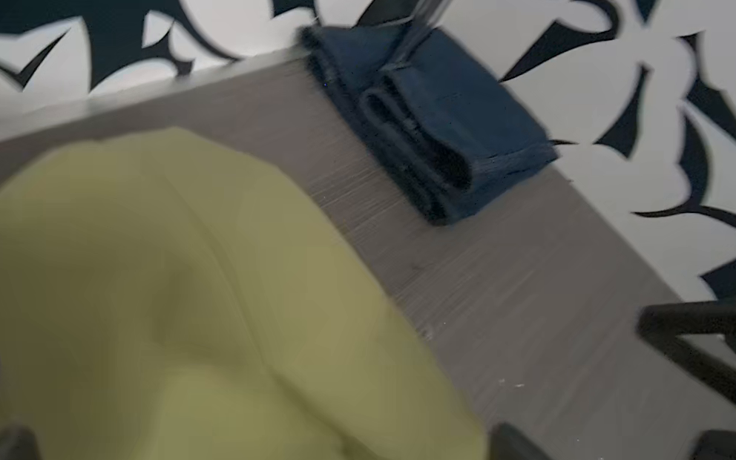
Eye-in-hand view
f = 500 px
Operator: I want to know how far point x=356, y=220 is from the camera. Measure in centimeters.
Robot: 50.3 cm.
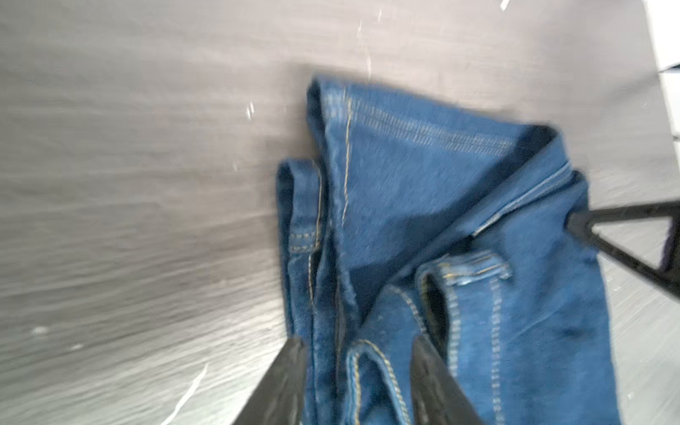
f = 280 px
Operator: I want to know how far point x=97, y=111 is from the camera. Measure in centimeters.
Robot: 11.8 cm.
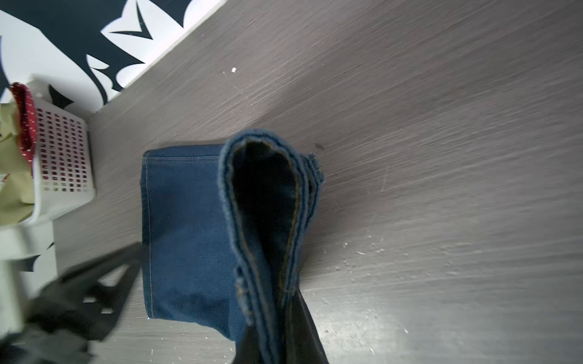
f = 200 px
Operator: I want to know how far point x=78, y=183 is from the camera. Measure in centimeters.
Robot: 45.0 cm.
